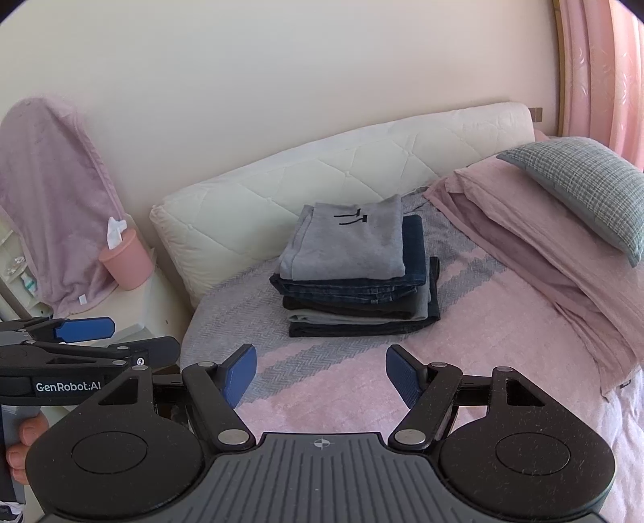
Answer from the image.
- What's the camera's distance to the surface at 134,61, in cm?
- 56cm
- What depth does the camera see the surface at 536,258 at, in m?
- 0.54m
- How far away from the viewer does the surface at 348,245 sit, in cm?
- 57cm
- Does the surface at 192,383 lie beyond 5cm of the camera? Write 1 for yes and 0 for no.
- 1
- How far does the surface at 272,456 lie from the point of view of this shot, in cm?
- 5cm
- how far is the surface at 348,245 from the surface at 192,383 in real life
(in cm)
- 50cm
